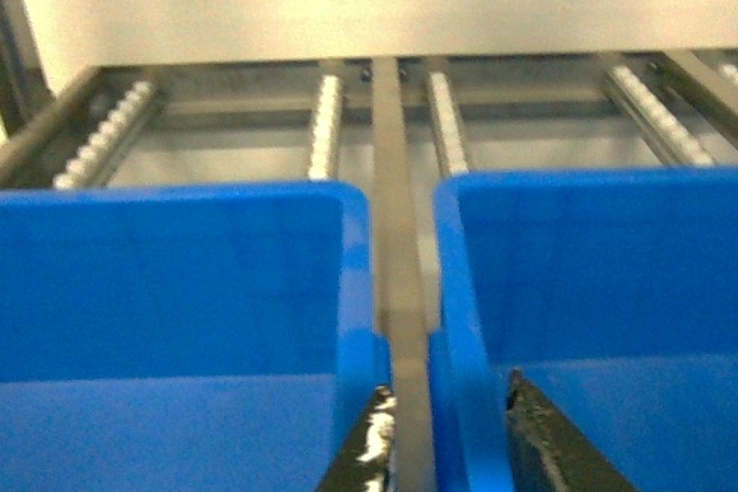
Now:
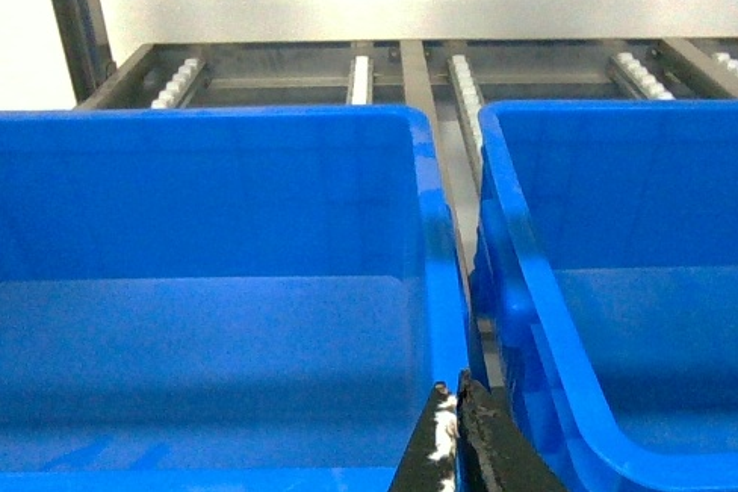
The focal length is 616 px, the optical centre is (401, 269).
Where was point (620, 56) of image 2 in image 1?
[617, 71]
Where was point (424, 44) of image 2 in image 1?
[398, 62]
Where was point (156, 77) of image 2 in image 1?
[105, 102]
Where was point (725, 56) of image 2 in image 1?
[732, 70]
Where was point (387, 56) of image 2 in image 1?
[359, 75]
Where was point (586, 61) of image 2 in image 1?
[579, 76]
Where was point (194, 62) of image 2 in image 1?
[144, 86]
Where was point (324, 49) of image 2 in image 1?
[289, 68]
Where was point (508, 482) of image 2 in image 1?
on the gripper
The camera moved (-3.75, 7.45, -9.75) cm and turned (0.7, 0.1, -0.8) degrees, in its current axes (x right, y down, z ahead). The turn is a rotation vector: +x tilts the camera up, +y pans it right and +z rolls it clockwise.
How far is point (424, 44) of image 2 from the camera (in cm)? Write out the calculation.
Match in image 1: (398, 62)
Lens distortion: small
Corrected for the turn = (398, 62) rotated by (-0.7, -0.1, 0.8) degrees = (400, 70)
Parallax in y = 70 - 44 = 26 px
Pixels from centre = 70 - 269 = -199 px
Depth = (focal length · move down - pixels from centre · move ahead) / parallax = (616 · 7.45 - (-199) · (-9.75)) / 26 = (4589.2 - 1940.25) / 26 = 2648.95 / 26 = 101.9 cm
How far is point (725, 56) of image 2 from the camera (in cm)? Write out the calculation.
Match in image 1: (732, 70)
Lens distortion: small
Corrected for the turn = (732, 70) rotated by (-0.7, -0.1, 0.8) degrees = (732, 83)
Parallax in y = 83 - 56 = 27 px
Pixels from centre = 83 - 269 = -186 px
Depth = (focal length · move down - pixels from centre · move ahead) / parallax = (616 · 7.45 - (-186) · (-9.75)) / 27 = (4589.2 - 1813.5) / 27 = 2775.7 / 27 = 102.8 cm
